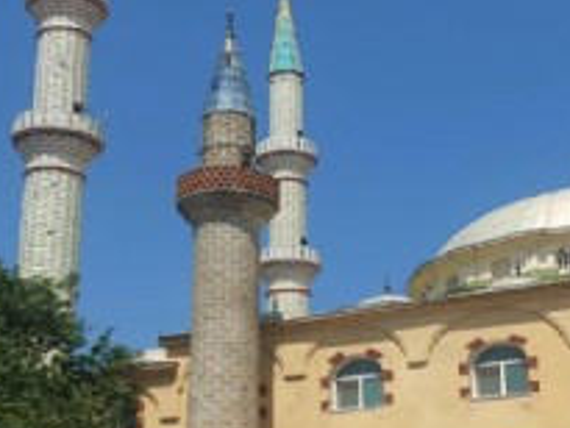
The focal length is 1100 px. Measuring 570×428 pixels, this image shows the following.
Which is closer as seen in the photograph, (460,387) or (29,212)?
(460,387)

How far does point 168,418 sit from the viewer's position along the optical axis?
31.0 m

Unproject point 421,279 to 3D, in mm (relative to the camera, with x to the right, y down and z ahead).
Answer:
(5258, 2516, 41791)

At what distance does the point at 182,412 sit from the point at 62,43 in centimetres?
1746

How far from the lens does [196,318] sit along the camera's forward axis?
29841 millimetres

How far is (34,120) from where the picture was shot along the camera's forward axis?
40734 millimetres

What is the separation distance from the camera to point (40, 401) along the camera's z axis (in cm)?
2834

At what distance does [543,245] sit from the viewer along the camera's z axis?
3769cm

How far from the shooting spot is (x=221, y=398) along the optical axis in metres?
28.3

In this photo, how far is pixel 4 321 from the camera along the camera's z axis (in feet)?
99.4

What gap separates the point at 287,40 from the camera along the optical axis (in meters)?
53.3

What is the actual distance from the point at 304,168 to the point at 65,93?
42.7 ft

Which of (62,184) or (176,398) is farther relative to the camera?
(62,184)

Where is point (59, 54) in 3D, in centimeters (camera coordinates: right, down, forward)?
(-823, -583, 4223)

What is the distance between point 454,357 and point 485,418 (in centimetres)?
188

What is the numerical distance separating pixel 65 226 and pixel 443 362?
16881 millimetres

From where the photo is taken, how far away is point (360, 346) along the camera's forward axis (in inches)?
1156

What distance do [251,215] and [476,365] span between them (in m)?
7.82

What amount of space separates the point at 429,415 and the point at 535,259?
11.9 metres

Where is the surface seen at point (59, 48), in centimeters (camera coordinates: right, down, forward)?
(-825, -605, 4238)
